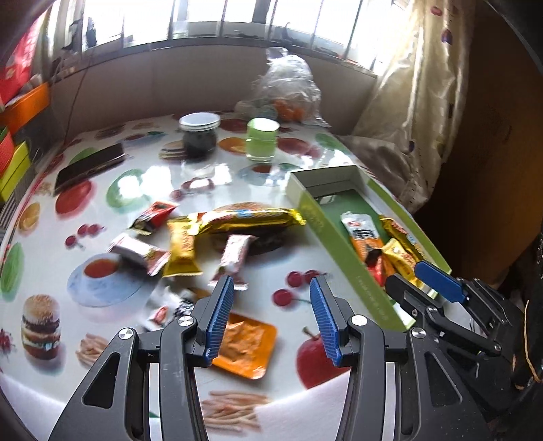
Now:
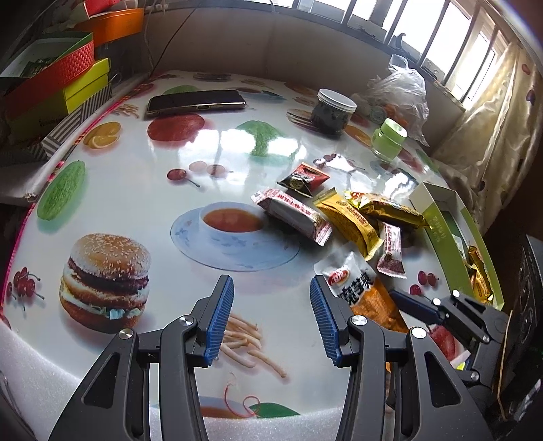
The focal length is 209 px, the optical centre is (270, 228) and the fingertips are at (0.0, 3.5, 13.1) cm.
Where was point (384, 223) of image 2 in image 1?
[232, 235]
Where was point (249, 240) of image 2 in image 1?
[109, 282]
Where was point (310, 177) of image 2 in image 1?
[152, 215]
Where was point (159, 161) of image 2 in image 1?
[61, 232]
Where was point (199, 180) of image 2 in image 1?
[83, 241]
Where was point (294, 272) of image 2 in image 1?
[137, 302]
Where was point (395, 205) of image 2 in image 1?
[244, 213]
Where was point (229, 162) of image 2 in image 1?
[103, 218]
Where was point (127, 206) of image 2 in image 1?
[45, 272]
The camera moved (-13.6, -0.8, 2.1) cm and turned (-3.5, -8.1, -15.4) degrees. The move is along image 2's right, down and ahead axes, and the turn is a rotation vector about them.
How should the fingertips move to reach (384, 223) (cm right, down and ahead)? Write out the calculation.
Same point in image 1: (232, 235)
Lens distortion: too large to triangulate
Depth by eye ≈ 20.4 cm
Right of the camera ≈ 12.5 cm
Down from the camera ≈ -0.5 cm
Offset = (right, down, depth) - fingertips = (12.5, -0.5, 20.4) - (0.0, 3.5, 13.1) = (12.5, -4.0, 7.3) cm
Is that point where the fingertips would close? no
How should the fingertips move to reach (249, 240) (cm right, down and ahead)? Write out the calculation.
Same point in image 1: (109, 282)
Lens distortion: too large to triangulate
Depth by eye ≈ 17.2 cm
Right of the camera = (x - centre x) · depth / focal length = (249 - 270) · 17.2 / 209 = -1.7 cm
Down from the camera = (y - centre y) · depth / focal length = (240 - 228) · 17.2 / 209 = 1.0 cm
Offset = (right, down, depth) - fingertips = (-1.7, 1.0, 17.2) - (0.0, 3.5, 13.1) = (-1.7, -2.5, 4.1) cm
Is that point where the fingertips would close? no
